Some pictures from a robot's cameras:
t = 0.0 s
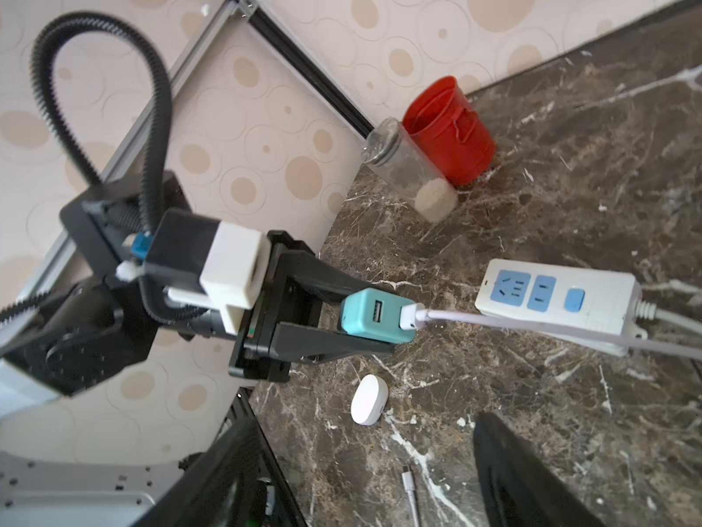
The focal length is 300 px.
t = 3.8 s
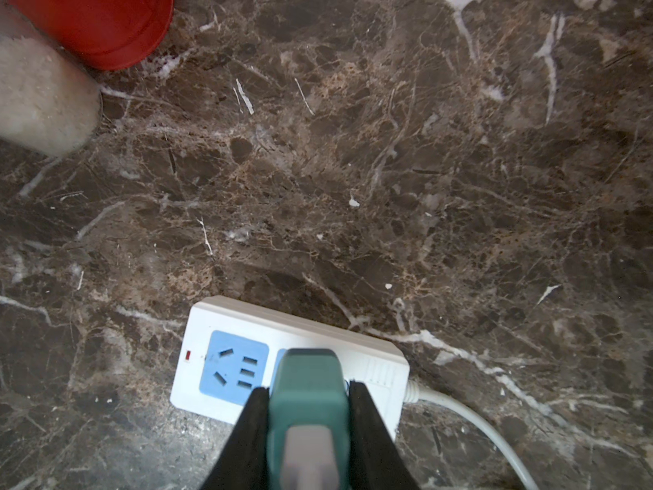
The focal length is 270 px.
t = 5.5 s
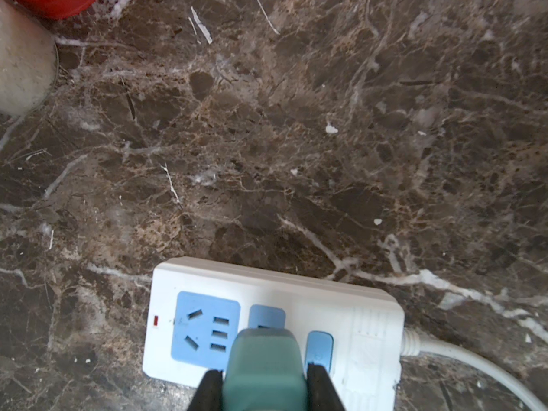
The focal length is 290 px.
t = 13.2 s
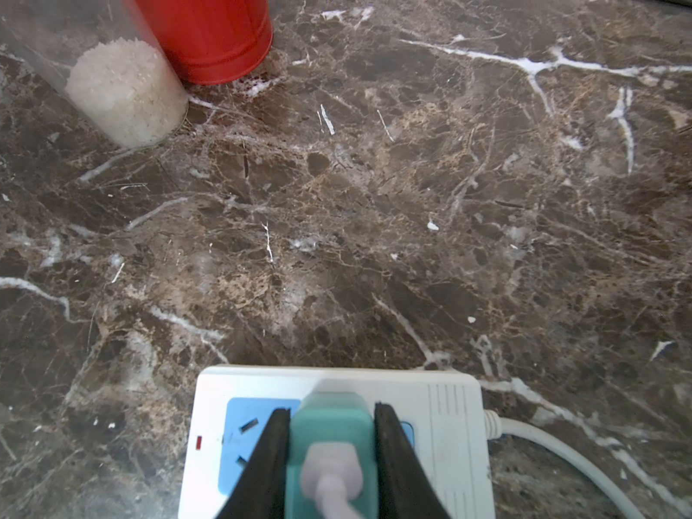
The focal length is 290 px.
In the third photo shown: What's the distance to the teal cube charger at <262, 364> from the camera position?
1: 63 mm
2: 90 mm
2
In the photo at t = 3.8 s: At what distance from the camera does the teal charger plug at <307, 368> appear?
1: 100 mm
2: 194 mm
1
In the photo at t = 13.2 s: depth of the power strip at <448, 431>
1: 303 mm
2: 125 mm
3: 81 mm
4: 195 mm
2
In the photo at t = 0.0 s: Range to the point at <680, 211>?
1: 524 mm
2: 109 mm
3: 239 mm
3
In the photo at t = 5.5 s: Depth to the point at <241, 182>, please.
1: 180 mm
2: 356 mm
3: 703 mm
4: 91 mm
1
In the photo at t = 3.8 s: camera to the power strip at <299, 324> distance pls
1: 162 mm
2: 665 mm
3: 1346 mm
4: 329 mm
1
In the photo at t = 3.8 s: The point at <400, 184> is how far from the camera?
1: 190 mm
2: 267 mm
1
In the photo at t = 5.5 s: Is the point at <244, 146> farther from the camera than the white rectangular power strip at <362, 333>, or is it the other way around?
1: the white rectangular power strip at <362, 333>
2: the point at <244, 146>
2
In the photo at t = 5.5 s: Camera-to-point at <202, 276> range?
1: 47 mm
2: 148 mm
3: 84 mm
2
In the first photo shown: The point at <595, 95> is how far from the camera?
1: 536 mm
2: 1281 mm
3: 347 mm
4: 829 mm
3
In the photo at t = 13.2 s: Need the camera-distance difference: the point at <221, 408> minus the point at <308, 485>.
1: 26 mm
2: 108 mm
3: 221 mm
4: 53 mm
4
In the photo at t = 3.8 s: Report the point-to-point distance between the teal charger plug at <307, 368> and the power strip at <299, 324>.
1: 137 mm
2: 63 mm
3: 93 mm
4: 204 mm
2
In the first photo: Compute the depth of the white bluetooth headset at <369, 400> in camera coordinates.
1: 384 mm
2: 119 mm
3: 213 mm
1
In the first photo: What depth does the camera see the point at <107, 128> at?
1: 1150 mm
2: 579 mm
2
